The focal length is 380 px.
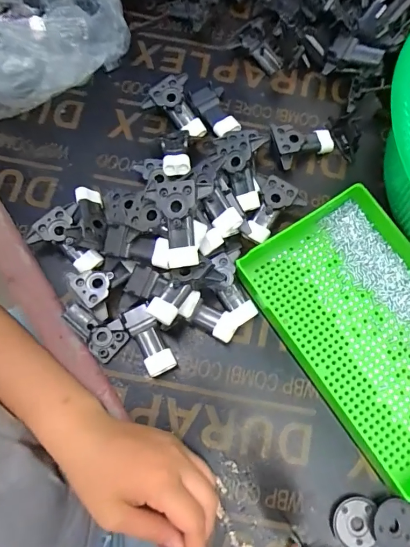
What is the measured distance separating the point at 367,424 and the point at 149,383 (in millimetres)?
200

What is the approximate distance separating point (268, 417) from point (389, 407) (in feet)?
0.358

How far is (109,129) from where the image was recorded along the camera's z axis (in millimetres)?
452

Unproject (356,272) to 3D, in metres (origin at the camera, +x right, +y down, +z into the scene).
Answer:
(0.149, 0.001, 0.365)

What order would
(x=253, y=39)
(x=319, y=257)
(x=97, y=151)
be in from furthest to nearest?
(x=253, y=39)
(x=97, y=151)
(x=319, y=257)

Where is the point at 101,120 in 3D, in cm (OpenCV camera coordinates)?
(-11.7, -17.2, 46.3)

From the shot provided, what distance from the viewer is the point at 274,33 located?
1.552 feet

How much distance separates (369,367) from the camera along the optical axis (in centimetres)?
33.4

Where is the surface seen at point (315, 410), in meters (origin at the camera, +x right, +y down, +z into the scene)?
(0.102, 0.128, 0.335)

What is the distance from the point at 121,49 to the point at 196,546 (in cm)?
48.1

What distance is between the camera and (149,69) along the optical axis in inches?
18.67

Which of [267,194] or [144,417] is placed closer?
[144,417]

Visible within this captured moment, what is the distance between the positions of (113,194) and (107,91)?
0.496ft

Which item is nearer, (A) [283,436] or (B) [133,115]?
(A) [283,436]

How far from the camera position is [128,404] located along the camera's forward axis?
13.30 inches

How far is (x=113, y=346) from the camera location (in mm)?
356

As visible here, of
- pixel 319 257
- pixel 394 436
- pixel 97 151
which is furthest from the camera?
pixel 97 151

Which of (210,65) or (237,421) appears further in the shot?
(210,65)

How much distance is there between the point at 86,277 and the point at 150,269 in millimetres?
61

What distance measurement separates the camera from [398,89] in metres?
0.306

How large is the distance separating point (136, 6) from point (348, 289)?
0.418 m

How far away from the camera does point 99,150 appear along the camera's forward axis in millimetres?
437

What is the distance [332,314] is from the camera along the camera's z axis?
352mm
